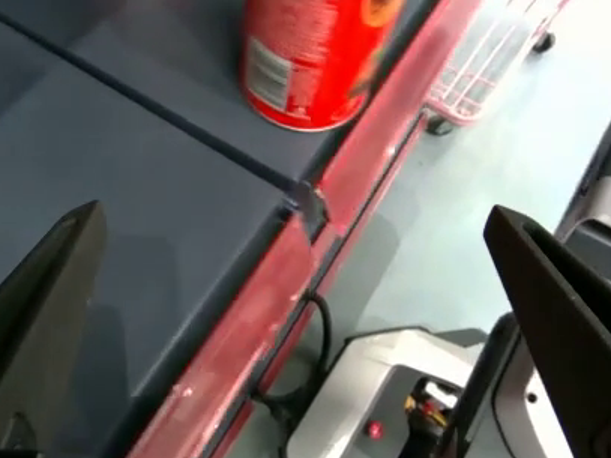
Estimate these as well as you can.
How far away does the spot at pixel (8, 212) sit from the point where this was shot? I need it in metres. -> 0.208 metres from the camera.
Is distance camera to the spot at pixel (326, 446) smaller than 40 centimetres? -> No
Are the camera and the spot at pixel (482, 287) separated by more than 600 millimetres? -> Yes
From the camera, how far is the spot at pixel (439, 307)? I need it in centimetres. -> The camera is 128.7 centimetres from the spot at pixel (439, 307).
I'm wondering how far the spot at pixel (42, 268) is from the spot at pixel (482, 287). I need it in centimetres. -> That's roughly 135.3 centimetres.
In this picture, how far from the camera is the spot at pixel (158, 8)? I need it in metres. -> Maybe 0.270 metres.
